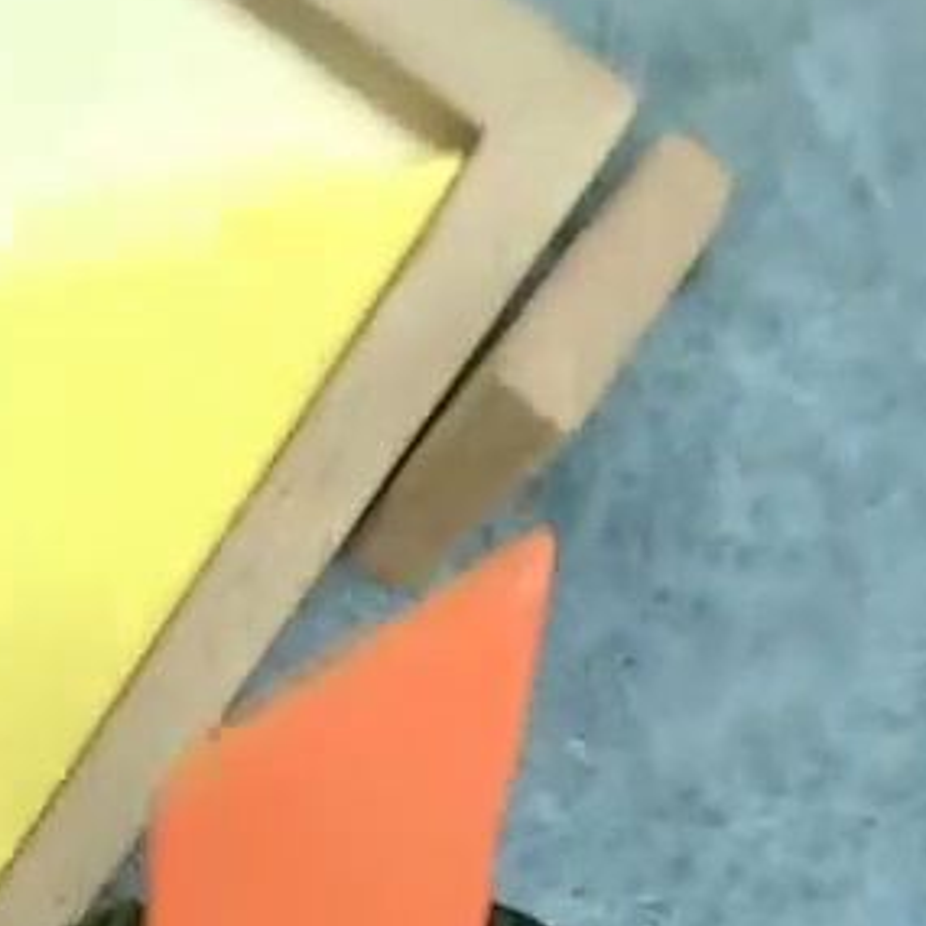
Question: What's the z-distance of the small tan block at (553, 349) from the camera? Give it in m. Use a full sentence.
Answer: The small tan block at (553, 349) appears at a camera distance of 0.118 meters.

